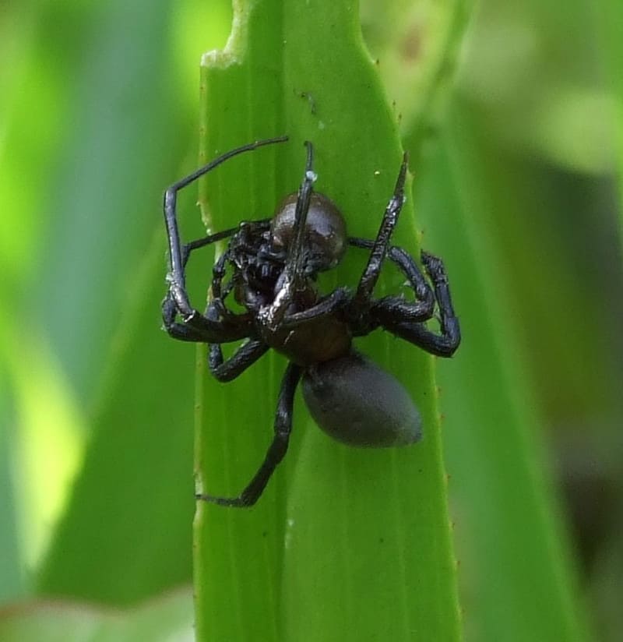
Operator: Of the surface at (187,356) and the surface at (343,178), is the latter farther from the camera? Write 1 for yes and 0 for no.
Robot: 0
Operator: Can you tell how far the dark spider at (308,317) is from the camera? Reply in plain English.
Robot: It's about 0.091 meters away.
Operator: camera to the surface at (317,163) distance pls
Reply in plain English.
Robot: 0.081 meters or so.
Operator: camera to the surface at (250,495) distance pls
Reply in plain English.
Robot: It's roughly 0.083 meters from the lens.
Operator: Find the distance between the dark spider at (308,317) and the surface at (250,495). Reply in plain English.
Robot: The distance is about 0.014 meters.
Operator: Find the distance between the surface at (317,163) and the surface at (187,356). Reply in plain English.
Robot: approx 0.027 meters
